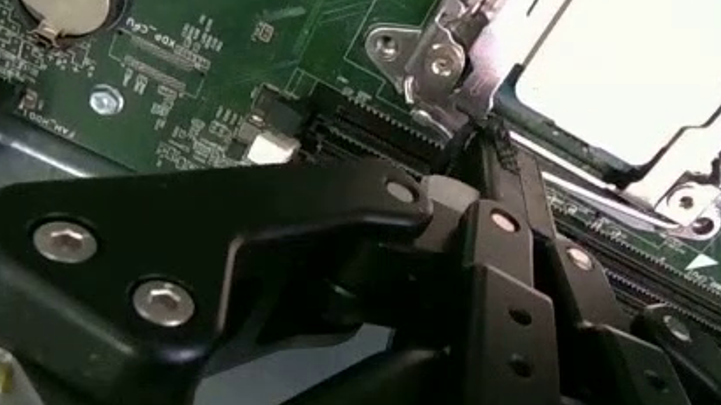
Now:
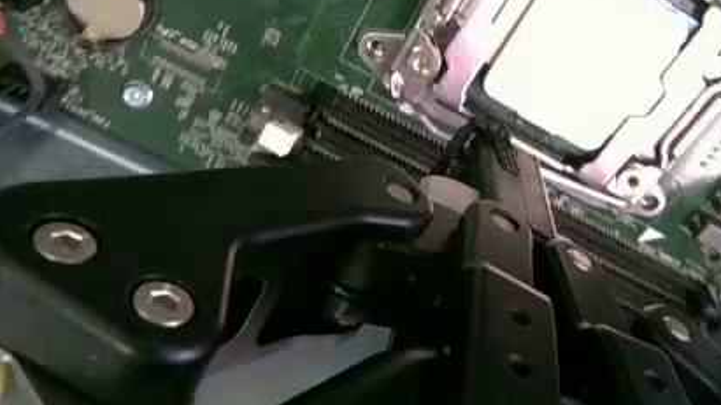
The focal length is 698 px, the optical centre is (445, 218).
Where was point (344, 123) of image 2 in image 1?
[349, 134]
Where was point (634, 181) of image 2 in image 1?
[687, 201]
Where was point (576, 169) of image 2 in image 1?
[620, 187]
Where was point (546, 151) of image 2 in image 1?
[584, 167]
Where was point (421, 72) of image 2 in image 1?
[441, 74]
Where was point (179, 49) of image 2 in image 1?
[154, 47]
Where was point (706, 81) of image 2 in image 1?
out of view
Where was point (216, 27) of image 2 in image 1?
[197, 20]
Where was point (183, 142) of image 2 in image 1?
[161, 156]
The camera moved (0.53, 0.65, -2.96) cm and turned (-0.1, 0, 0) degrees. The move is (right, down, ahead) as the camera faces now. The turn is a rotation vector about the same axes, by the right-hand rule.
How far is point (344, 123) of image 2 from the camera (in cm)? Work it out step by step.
Match in image 1: (349, 134)
Lens distortion: small
Corrected for the turn = (349, 134) rotated by (0.1, 0, 0) degrees = (349, 133)
Shift in y = 133 - 123 = 10 px
Pixels from centre = 133 - 218 = -85 px
Depth = (focal length · move down - pixels from centre · move ahead) / shift = (698 · 0.65 - (-85) · (-2.96)) / 10 = (453.7 - 251.6) / 10 = 202.1 / 10 = 20.2 cm
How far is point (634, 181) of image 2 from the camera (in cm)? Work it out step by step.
Match in image 1: (687, 201)
Lens distortion: small
Corrected for the turn = (687, 201) rotated by (0.1, 0, 0) degrees = (687, 200)
Shift in x = 687 - 634 = 53 px
Pixels from centre = 687 - 445 = 242 px
Depth = (focal length · move right - pixels from centre · move ahead) / shift = (698 · 0.53 - 242 · (-2.96)) / 53 = (369.94 - (-716.32)) / 53 = 1086.26 / 53 = 20.5 cm
